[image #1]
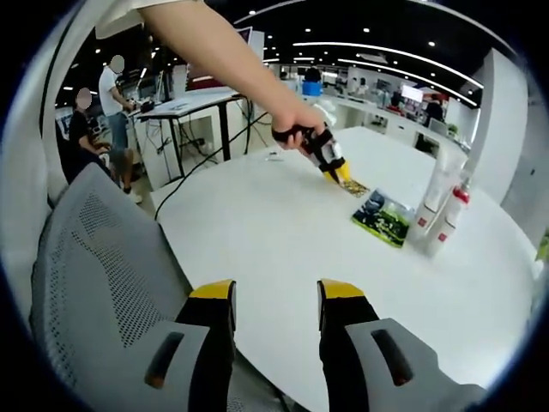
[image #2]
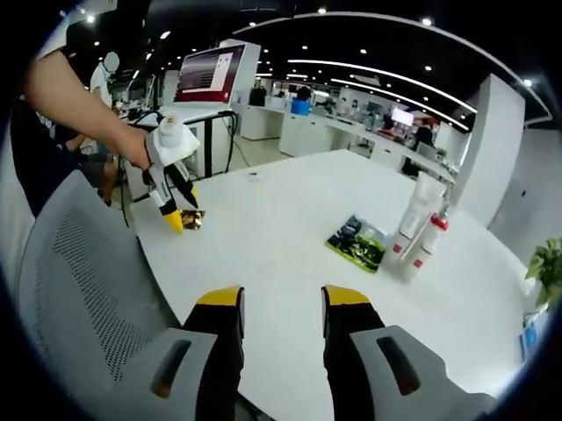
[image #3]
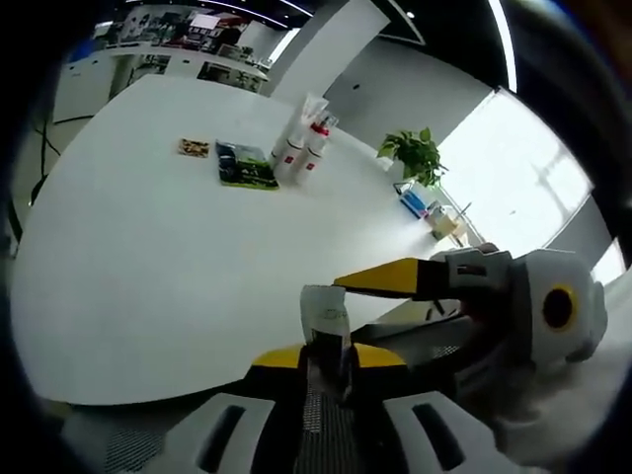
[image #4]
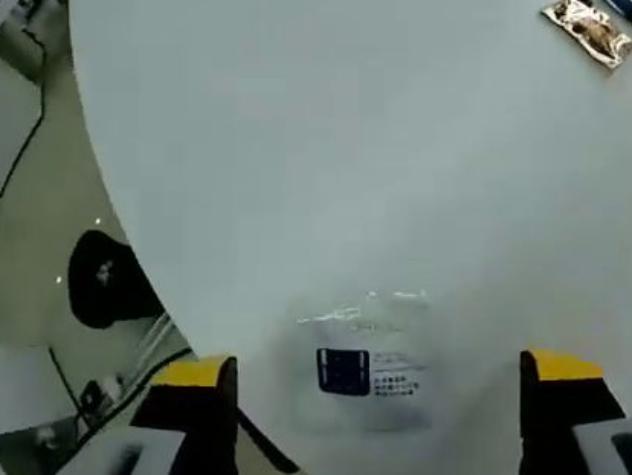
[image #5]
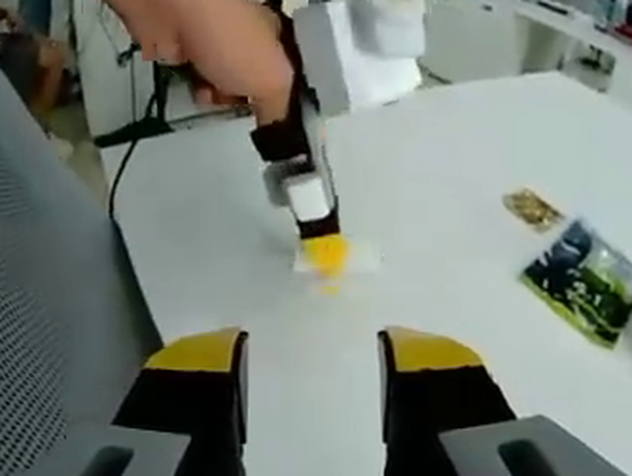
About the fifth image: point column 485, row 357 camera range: 1 ft.
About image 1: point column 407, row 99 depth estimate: 10 ft.
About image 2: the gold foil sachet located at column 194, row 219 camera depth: 1 ft.
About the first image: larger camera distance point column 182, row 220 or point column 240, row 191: Point column 240, row 191.
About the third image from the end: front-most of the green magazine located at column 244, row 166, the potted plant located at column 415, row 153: The green magazine.
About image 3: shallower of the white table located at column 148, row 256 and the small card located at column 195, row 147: The white table.
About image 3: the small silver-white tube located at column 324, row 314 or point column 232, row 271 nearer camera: The small silver-white tube located at column 324, row 314.
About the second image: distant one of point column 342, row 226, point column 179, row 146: Point column 342, row 226.
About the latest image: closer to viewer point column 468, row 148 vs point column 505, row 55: Point column 468, row 148.
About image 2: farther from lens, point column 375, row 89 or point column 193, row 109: Point column 375, row 89.
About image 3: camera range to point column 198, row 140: 1 ft.
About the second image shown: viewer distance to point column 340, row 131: 10 ft.
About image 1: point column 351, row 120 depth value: 9 ft.
